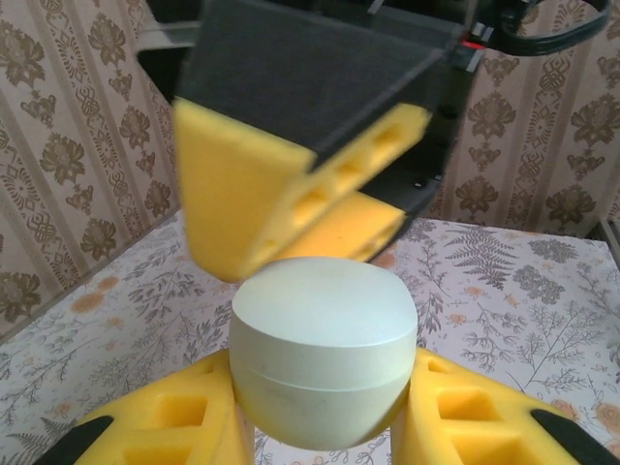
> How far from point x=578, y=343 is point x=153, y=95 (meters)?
0.728 m
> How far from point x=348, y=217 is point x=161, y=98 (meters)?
0.664 m
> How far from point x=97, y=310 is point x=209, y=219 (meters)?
0.496 m
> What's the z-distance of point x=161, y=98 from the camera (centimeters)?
68.6 cm
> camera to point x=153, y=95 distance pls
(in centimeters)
66.8 cm
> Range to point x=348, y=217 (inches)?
5.5 in
